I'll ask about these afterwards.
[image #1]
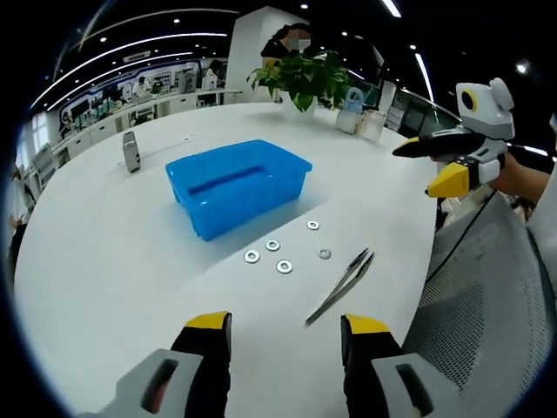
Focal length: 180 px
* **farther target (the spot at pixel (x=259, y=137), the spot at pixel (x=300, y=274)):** The spot at pixel (x=259, y=137)
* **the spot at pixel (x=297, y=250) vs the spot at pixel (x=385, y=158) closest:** The spot at pixel (x=297, y=250)
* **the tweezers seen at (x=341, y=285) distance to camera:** 172 millimeters
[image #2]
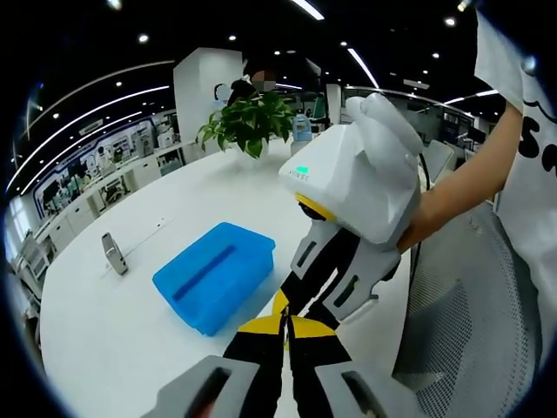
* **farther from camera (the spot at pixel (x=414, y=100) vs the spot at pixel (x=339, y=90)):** The spot at pixel (x=339, y=90)
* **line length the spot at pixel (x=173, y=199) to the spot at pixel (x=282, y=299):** 581 millimeters
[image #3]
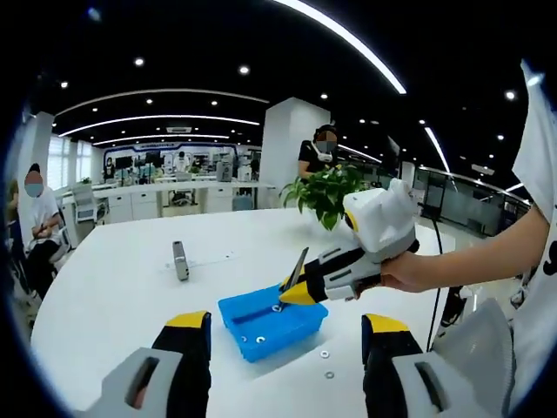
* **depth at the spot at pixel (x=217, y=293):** 383 millimeters
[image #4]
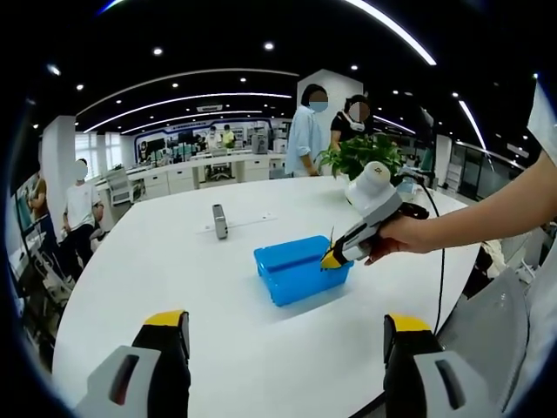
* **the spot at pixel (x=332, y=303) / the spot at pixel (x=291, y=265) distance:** 128 millimeters
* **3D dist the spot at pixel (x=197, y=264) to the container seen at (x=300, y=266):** 242 millimeters
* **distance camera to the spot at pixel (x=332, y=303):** 305 millimeters
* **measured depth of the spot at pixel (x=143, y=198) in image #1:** 219 millimeters
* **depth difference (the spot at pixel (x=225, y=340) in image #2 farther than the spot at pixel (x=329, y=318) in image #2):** 65 millimeters
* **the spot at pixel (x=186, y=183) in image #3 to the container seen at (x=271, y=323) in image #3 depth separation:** 2247 millimeters
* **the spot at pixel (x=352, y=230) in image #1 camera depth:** 235 millimeters
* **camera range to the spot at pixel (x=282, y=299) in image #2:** 163 millimeters
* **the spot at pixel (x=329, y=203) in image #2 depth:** 78 millimeters
